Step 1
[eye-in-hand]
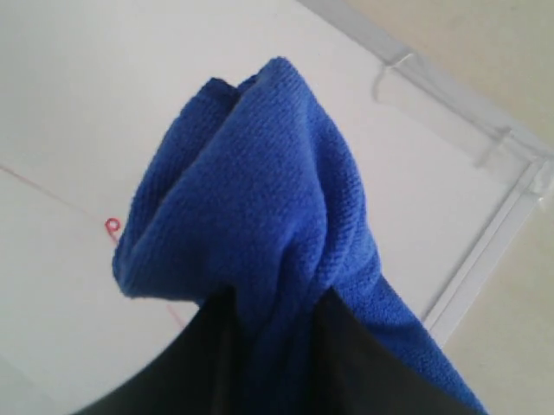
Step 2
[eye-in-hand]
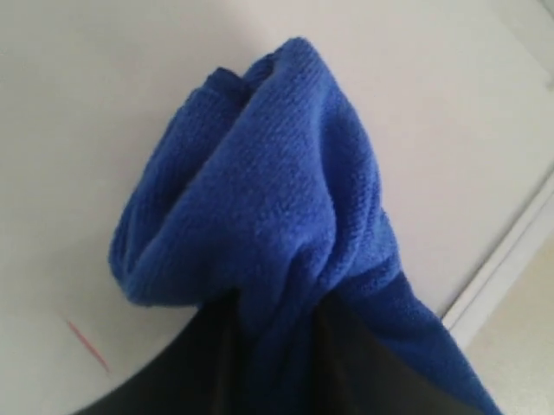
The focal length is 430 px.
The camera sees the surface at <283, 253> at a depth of 88 mm.
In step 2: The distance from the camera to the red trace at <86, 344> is 124 mm.
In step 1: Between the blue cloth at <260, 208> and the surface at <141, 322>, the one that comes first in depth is the blue cloth at <260, 208>.
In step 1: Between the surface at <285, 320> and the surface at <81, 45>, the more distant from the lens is the surface at <81, 45>.
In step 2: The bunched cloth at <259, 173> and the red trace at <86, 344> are 78 mm apart.
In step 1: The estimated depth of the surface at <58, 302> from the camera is 223 mm.
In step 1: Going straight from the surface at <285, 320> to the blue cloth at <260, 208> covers 25 mm.
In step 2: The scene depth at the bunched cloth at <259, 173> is 89 mm.
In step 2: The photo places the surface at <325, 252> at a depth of 94 mm.
